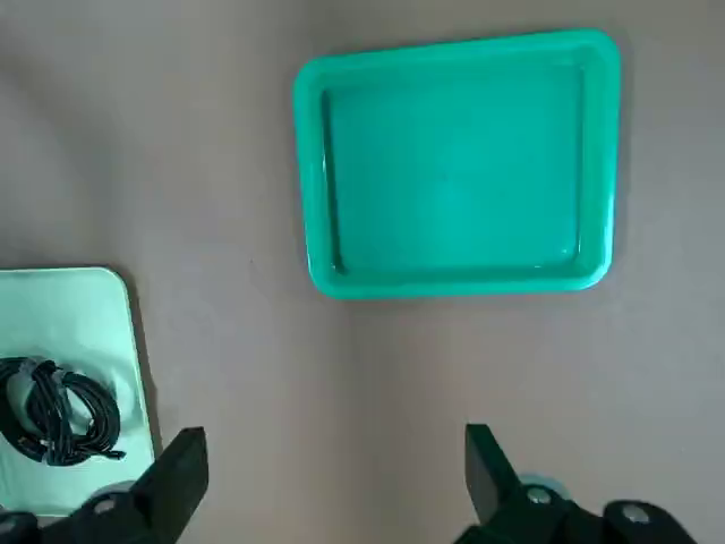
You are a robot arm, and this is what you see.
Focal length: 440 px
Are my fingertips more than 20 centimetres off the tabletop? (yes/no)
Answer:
Yes.
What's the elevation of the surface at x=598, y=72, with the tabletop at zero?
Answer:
About 1.6 centimetres.
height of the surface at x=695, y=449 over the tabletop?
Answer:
About 0.0 centimetres.
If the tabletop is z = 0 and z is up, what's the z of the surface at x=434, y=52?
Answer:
About 1.7 centimetres.
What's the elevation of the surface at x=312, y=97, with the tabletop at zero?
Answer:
About 2.2 centimetres.
